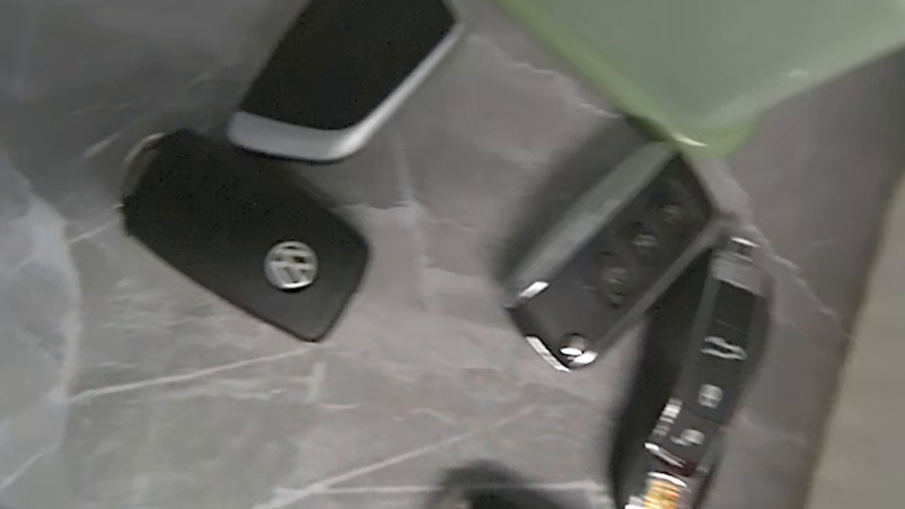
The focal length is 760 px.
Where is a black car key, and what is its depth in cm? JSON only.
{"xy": [222, 214], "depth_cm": 19.9}
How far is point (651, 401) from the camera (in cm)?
21.6
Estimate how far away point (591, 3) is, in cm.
19.8
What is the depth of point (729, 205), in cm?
23.9
